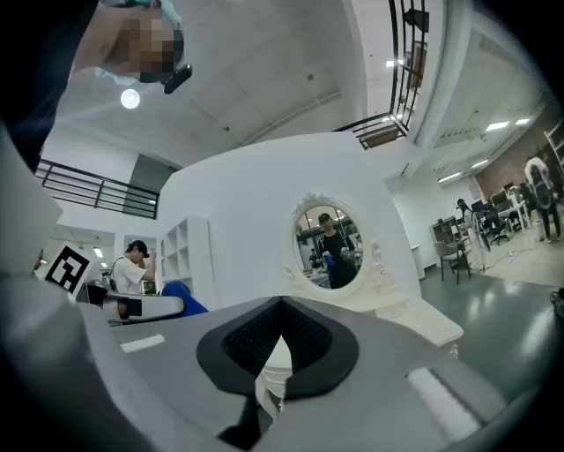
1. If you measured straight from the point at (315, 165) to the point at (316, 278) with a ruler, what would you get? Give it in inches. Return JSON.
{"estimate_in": 33.0}
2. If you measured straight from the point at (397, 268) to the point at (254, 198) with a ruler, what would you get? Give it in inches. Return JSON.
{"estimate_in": 47.5}
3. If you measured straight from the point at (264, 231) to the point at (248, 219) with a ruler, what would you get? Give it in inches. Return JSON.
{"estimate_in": 8.5}
